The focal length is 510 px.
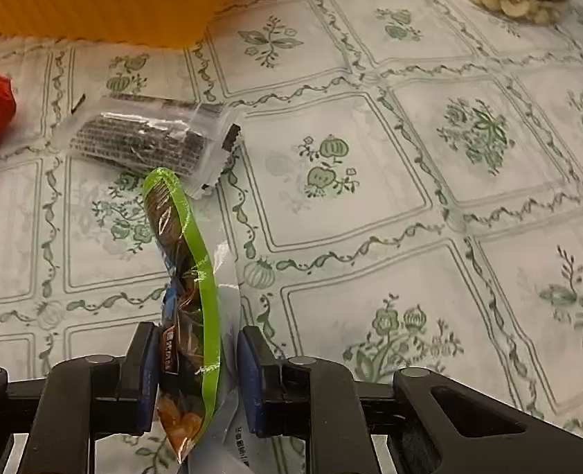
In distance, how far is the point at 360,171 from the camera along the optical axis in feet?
0.788

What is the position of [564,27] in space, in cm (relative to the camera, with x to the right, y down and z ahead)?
(21.1, -14.9, 32.7)

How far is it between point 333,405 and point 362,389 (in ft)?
0.045

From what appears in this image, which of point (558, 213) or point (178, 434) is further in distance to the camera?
point (558, 213)

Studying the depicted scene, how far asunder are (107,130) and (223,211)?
0.067 m

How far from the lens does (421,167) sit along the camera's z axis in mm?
242

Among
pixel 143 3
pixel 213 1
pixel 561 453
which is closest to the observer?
pixel 561 453

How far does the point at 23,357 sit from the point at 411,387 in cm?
15.9

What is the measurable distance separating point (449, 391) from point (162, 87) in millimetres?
240

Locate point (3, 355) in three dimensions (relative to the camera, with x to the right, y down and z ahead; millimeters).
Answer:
(-114, 50, 182)

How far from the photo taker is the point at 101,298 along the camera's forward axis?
20.1cm

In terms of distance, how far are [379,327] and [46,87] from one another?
0.758 feet

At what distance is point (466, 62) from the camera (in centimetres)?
29.1

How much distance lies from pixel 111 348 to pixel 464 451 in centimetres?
15.4

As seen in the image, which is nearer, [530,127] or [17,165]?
[17,165]

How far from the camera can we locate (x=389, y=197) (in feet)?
0.759

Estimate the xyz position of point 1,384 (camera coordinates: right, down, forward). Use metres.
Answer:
(-0.050, 0.027, 0.078)

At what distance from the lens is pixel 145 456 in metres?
0.165

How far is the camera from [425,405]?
0.081 metres

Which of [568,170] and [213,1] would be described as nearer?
[568,170]

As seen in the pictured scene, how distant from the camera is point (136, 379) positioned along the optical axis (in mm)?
92

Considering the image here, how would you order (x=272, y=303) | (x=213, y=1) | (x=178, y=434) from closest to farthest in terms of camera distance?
(x=178, y=434) < (x=272, y=303) < (x=213, y=1)

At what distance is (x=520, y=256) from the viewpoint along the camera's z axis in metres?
0.213
